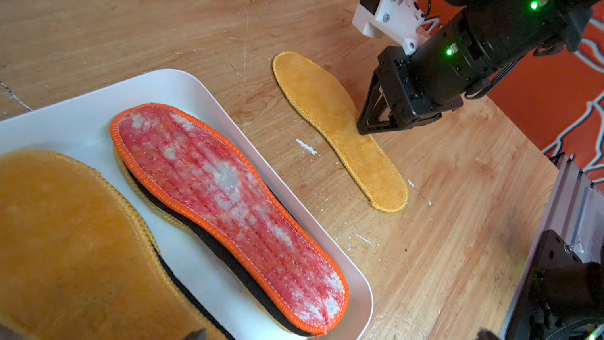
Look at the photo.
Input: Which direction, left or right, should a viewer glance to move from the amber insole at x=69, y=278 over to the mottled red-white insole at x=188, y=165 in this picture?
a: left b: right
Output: b: right
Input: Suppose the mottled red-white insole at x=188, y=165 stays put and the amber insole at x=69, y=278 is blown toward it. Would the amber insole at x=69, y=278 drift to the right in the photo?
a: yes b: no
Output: a: yes
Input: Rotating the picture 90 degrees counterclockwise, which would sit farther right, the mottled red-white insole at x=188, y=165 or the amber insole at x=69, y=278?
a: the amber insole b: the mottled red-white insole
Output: a: the amber insole
